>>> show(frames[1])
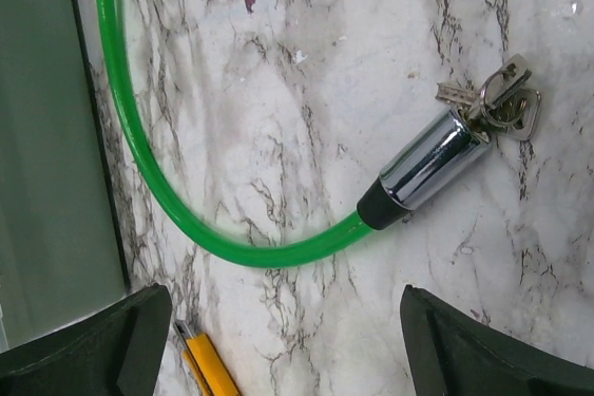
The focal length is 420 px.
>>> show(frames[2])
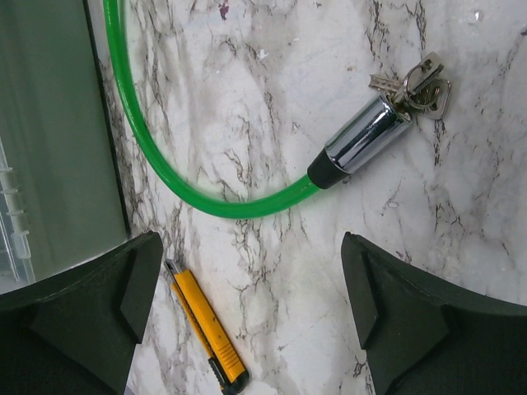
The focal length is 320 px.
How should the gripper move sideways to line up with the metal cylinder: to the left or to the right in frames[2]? right
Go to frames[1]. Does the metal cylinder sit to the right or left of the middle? right
